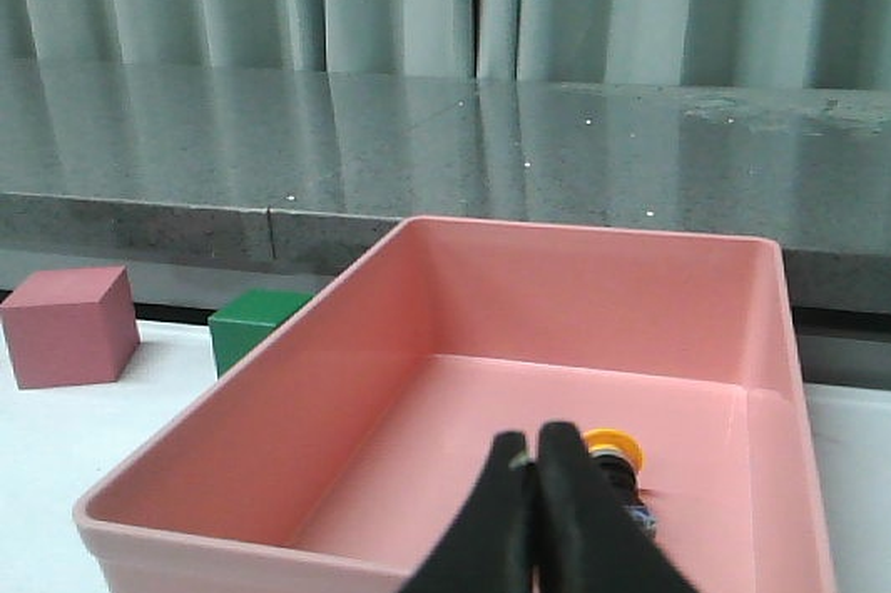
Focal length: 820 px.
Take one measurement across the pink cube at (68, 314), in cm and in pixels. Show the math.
Real size ≈ 8.2 cm
Edge pixels: (65, 269), (74, 382)
Size in the image = √((74 - 65)² + (382 - 269)²) = 113 px
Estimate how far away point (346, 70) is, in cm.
119.7
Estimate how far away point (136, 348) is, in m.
0.587
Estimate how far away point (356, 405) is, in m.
0.459
